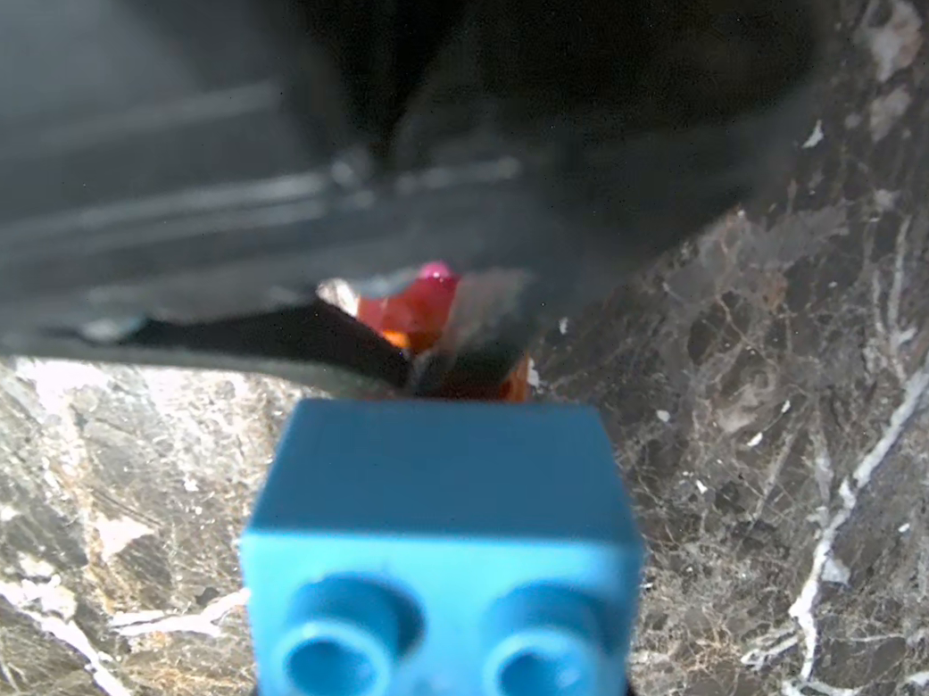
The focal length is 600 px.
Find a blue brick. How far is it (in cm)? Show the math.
Position in the image: (443, 544)
Edges: (251, 592), (636, 592)
Apparent span = 636 − 251 = 385 px
Actual span ≈ 3.1 cm
Depth = focal length × actual span / apparent span = 600 × 3.1 / 385 = 4.8 cm
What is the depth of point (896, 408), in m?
0.169
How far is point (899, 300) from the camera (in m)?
0.154
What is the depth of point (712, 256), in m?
0.146
